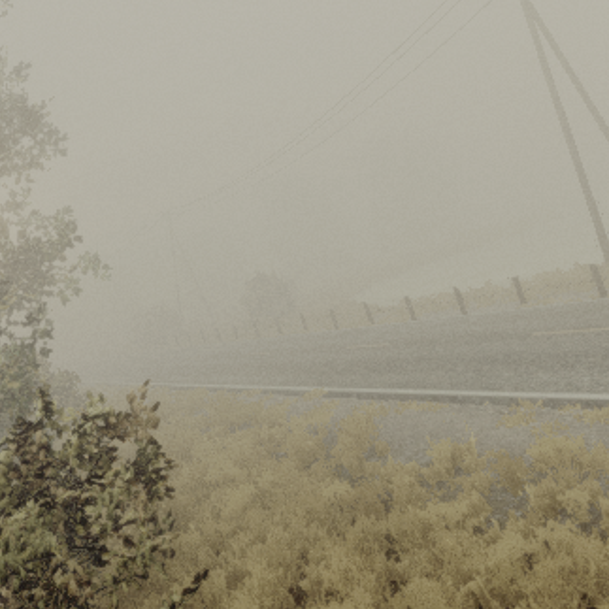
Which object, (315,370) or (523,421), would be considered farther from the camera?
(315,370)

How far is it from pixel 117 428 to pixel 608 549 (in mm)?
5398

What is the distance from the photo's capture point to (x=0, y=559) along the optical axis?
20.3 feet

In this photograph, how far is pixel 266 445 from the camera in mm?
13499

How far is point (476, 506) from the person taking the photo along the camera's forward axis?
8.56 metres

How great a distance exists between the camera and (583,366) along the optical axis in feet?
41.6

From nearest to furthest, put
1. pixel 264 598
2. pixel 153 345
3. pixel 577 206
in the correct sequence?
1. pixel 264 598
2. pixel 153 345
3. pixel 577 206

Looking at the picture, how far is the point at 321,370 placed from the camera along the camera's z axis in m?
19.7

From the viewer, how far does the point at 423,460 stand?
1087 centimetres

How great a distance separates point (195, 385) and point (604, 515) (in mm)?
18983

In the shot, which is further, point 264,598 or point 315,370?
point 315,370

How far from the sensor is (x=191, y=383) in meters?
25.5

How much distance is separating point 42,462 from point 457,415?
8.03 metres

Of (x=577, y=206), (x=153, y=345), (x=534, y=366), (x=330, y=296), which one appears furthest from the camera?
(x=577, y=206)

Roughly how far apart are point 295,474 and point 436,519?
3773mm

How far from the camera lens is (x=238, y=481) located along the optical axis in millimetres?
11532

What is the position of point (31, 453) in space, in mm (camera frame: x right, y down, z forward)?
(-3440, 1850, 7298)

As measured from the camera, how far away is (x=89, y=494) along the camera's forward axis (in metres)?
6.86

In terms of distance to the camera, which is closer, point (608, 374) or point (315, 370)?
point (608, 374)

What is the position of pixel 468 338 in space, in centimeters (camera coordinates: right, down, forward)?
(430, 81, 1783)

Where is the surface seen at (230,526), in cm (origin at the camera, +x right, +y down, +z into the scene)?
(-122, 336, 963)
